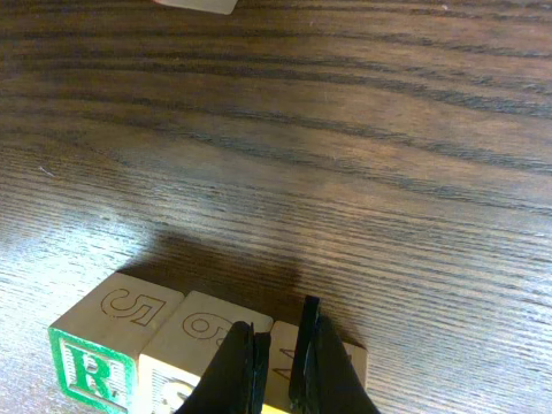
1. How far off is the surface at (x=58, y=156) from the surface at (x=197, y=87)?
That's roughly 2.3 in.
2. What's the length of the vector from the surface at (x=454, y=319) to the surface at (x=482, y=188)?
Looks like 1.5 in.
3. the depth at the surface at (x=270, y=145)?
About 3.9 in.
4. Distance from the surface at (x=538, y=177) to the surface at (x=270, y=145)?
Around 2.4 in.
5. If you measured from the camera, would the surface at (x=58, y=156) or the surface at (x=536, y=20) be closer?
The closer one is the surface at (x=536, y=20).
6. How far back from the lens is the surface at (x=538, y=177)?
The depth is 3.4 in.
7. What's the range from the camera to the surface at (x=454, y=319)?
Its depth is about 4.1 in.
